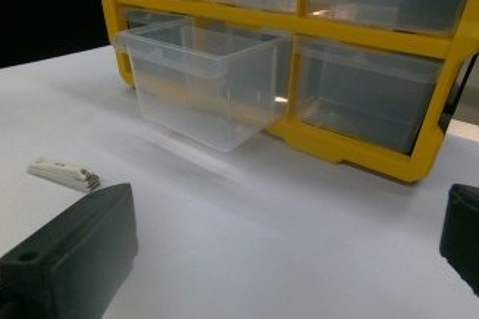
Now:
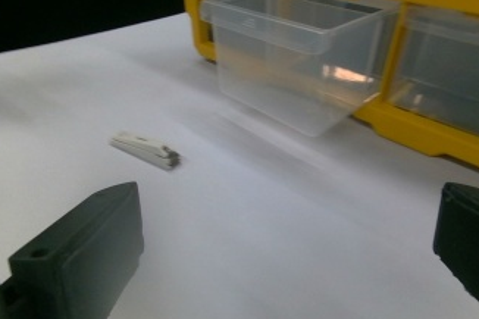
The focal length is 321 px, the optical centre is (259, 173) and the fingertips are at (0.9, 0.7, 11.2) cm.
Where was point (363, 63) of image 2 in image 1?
[267, 85]
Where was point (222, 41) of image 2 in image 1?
[139, 69]
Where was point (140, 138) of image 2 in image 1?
[57, 164]
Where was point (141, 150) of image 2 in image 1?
[59, 175]
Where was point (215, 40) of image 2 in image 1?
[132, 68]
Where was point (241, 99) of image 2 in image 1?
[162, 122]
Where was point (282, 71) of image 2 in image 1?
[202, 95]
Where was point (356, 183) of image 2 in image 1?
[268, 191]
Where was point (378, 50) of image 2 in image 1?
[278, 74]
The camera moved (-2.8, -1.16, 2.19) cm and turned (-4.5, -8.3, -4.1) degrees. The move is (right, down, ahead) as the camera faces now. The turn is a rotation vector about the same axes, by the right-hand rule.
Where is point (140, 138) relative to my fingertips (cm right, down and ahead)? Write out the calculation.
Match in image 1: (57, 164)
Lens distortion: small, but there's too little parallax to triangulate reliably
Depth ≈ 26.1 cm
Right of the camera = (x - centre x) * depth / focal length = (140 - 259) * 26.1 / 321 = -9.7 cm
Down from the camera = (y - centre y) * depth / focal length = (138 - 173) * 26.1 / 321 = -2.8 cm
From the fingertips = (right, down, depth) - fingertips = (-9.7, -2.8, 26.1) - (0.9, 0.7, 11.2) = (-10.6, -3.5, 14.9) cm
Between the fingers? no
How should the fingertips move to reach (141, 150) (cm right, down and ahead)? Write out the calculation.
Match in image 1: (59, 175)
Lens distortion: small, but there's too little parallax to triangulate reliably
Depth ≈ 25.6 cm
Right of the camera = (x - centre x) * depth / focal length = (141 - 259) * 25.6 / 321 = -9.4 cm
Down from the camera = (y - centre y) * depth / focal length = (150 - 173) * 25.6 / 321 = -1.8 cm
From the fingertips = (right, down, depth) - fingertips = (-9.4, -1.8, 25.6) - (0.9, 0.7, 11.2) = (-10.3, -2.5, 14.4) cm
Between the fingers? no
